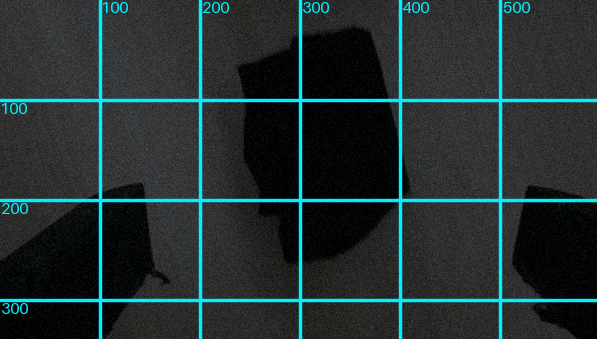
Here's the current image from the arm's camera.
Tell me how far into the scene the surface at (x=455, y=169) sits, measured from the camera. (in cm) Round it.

22

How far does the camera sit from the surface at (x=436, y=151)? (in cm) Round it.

22

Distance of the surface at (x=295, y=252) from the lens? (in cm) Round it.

20

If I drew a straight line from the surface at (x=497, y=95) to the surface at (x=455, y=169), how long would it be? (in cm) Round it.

5

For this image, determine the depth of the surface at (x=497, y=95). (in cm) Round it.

22

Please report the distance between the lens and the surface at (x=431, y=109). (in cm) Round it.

21

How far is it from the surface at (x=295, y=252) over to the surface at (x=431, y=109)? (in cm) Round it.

11

